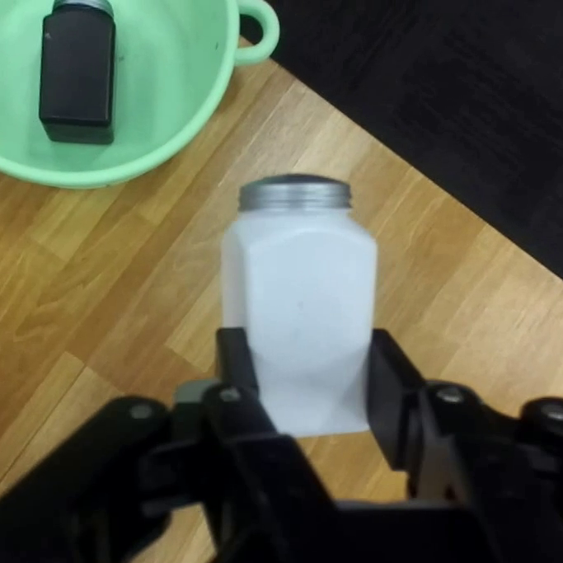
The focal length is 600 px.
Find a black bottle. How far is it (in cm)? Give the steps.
Pixel: (78, 24)
Edge pixels: (42, 69), (114, 70)
Span in the image = √((114 − 42)² + (70 − 69)²) = 72 px
Real span ≈ 3.5 cm
Depth = focal length × real span / span in the image = 600 × 3.5 / 72 = 29.2 cm
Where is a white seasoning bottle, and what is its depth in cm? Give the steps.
Pixel: (298, 253)
Edge pixels: (222, 305), (372, 305)
Span in the image = 372 − 222 = 150 px
Real span ≈ 4.0 cm
Depth = focal length × real span / span in the image = 600 × 4.0 / 150 = 16.0 cm
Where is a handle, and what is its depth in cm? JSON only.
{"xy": [243, 57], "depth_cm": 29.2}
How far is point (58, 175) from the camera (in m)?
0.272
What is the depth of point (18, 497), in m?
0.095
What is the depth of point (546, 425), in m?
0.116
